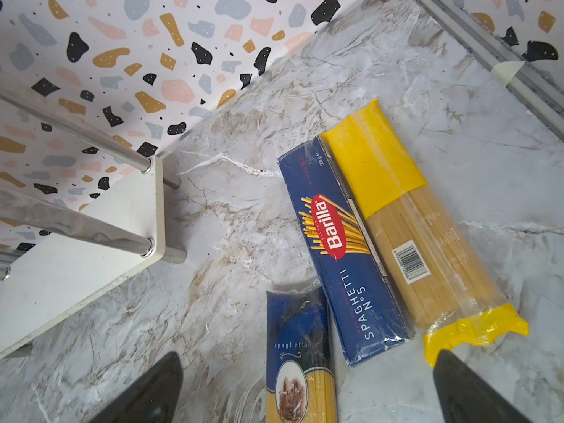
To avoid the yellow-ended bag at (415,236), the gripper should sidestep left.
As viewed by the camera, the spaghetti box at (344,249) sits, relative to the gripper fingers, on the right.
